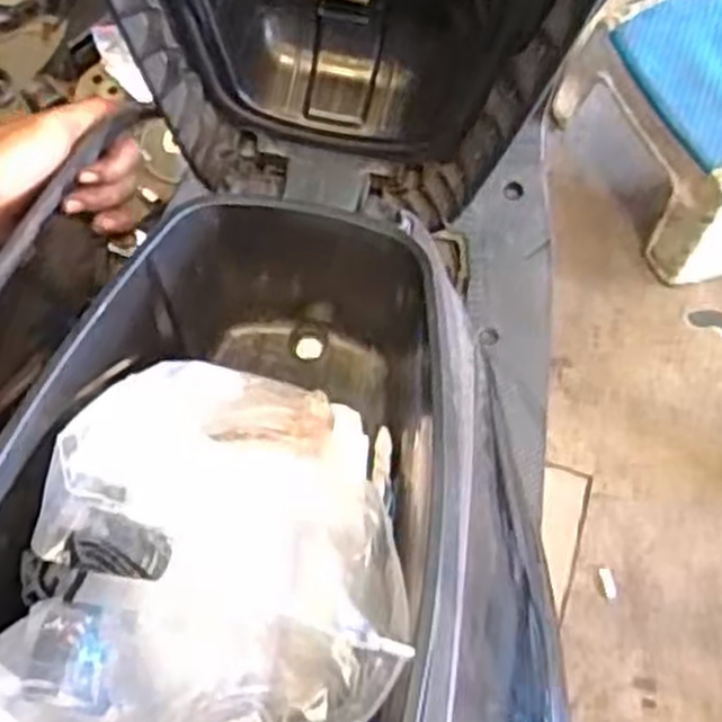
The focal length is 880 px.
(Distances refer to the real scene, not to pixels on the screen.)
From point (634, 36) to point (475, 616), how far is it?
919 millimetres

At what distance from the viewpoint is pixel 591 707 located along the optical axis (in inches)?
41.17

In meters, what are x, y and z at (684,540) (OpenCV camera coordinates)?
(0.402, 0.222, 1.112)

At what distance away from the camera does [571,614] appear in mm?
1077

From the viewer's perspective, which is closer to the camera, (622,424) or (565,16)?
(565,16)

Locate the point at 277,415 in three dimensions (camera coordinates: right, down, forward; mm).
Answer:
(-50, 32, 528)

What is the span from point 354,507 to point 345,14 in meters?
0.281

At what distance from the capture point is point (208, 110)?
551mm

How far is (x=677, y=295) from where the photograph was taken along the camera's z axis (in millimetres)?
1225

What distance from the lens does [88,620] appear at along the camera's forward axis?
45.4 cm

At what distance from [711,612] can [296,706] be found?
2.730 feet

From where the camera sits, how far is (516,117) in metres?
0.485

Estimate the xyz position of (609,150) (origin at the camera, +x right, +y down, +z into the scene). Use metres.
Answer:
(0.365, -0.309, 1.286)

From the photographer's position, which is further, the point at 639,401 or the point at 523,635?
the point at 639,401

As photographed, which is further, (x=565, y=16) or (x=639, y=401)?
(x=639, y=401)

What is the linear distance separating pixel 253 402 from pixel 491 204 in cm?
50.6

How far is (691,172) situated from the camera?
3.557ft

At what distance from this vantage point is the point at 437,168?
1.822 feet

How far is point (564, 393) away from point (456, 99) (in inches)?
28.15

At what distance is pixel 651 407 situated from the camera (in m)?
1.170

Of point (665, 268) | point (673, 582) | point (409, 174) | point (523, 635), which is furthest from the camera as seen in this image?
point (665, 268)

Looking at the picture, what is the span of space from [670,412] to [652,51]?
1.522ft

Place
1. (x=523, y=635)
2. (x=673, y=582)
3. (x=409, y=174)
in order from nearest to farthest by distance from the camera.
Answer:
1. (x=523, y=635)
2. (x=409, y=174)
3. (x=673, y=582)
